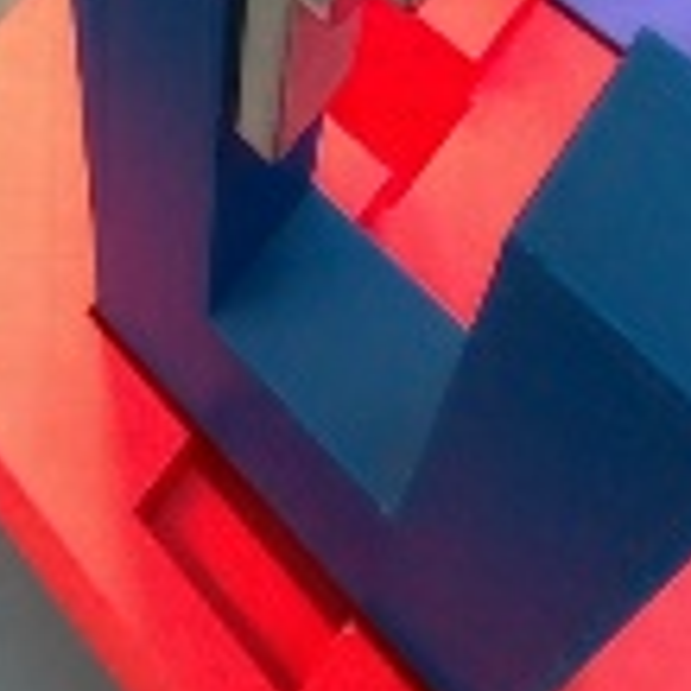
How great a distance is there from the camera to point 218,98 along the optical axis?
0.135 m

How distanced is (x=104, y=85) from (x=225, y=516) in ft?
0.260

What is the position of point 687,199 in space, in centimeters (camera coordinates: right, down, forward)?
(3.7, -1.2, 11.6)

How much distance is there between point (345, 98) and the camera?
11.42 inches

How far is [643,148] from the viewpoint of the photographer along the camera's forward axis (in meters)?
0.118

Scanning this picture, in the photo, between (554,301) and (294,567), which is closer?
(554,301)

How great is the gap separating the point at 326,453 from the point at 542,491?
0.049m

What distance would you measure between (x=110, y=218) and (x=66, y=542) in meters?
0.049

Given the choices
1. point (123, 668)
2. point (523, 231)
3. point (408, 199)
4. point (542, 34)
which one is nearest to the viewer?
point (523, 231)

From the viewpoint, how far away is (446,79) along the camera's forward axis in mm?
258

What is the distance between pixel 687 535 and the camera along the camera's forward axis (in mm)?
119

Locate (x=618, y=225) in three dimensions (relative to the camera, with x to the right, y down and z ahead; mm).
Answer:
(29, -10, 114)

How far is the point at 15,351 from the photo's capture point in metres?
0.203

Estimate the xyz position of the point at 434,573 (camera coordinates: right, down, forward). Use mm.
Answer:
(13, 27, 166)

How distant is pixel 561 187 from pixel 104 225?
9.6 centimetres

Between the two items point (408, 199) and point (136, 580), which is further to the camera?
point (408, 199)

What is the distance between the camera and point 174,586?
0.625 feet

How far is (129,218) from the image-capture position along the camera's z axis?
0.174 meters

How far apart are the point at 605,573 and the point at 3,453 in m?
0.119

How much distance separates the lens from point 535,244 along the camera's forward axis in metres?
0.112

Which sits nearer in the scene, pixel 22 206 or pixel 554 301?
pixel 554 301

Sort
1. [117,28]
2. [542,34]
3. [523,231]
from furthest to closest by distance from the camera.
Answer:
[542,34] > [117,28] > [523,231]

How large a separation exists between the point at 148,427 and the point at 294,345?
4.1 centimetres
